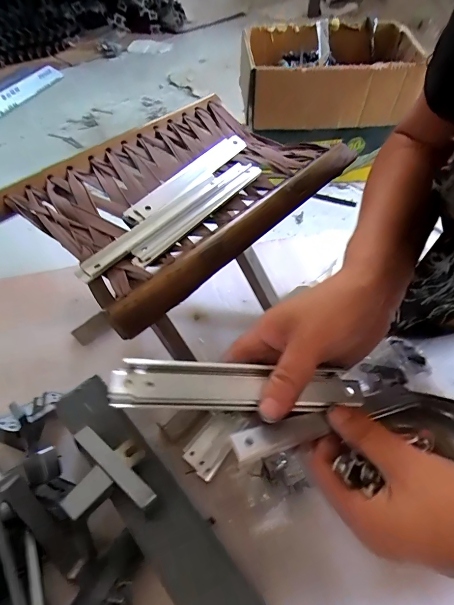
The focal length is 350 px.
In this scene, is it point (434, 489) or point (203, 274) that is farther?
point (203, 274)

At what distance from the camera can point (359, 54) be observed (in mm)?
754

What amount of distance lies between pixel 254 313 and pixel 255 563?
0.344m

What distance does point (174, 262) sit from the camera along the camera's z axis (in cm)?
28.4

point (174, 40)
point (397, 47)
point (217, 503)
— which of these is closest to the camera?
point (217, 503)

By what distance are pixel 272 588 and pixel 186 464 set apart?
15.3 cm

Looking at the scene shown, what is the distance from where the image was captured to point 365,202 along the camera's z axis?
12.79 inches

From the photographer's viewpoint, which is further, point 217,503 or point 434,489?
point 217,503

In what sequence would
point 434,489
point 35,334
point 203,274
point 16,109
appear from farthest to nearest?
point 16,109
point 35,334
point 203,274
point 434,489

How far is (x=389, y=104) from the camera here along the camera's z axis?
654mm

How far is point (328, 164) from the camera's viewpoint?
1.234ft

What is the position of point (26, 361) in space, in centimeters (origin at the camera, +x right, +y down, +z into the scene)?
(-30.4, 8.9, 53.2)

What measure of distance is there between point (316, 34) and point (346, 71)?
21.3 cm

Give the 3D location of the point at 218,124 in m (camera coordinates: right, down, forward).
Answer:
(-0.011, -0.225, 0.445)

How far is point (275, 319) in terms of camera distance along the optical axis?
9.58 inches

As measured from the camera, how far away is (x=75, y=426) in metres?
0.357

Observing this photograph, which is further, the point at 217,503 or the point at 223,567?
the point at 217,503

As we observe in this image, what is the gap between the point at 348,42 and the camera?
74.1 cm

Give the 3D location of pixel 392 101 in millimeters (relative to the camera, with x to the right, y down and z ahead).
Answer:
(306, -372, 649)

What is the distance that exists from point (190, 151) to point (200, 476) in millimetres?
387

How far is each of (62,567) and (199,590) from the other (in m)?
0.164

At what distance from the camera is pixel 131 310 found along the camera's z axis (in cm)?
25.5

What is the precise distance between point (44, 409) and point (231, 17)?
176.7 cm
